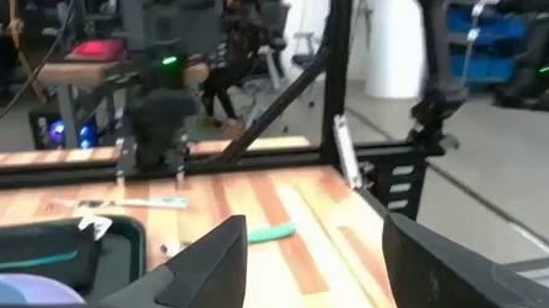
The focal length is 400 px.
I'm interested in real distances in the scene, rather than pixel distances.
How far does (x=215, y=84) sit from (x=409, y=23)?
2.973 m

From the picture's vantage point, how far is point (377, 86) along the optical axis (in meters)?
4.783

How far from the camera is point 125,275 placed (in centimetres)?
48.8

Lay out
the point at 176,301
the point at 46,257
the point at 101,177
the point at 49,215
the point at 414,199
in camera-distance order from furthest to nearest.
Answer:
the point at 414,199 > the point at 101,177 > the point at 49,215 > the point at 46,257 > the point at 176,301

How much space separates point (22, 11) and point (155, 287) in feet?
13.424

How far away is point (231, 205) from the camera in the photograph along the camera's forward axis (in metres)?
0.665

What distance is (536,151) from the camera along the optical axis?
3.499 metres

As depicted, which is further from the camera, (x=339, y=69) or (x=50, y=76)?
(x=50, y=76)

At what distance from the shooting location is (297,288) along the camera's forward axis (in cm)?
47.6

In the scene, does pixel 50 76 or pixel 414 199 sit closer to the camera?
pixel 414 199

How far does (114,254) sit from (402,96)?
4.601 meters

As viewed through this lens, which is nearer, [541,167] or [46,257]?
[46,257]

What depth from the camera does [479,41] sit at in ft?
15.936

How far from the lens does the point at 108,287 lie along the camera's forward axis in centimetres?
46.9

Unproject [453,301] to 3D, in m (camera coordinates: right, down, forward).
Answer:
(0.032, 0.026, 0.070)

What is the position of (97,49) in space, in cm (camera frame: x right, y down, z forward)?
(-93.0, -54.9, 211.6)

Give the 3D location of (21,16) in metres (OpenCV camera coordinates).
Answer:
(-2.117, -1.151, 3.367)

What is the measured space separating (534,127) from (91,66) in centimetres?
432.4

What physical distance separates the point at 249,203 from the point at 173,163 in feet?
0.599

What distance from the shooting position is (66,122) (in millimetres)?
1926

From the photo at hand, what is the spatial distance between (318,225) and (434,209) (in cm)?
212.0

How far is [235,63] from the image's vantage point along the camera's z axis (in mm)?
2218

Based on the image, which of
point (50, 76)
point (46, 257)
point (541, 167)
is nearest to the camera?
point (46, 257)
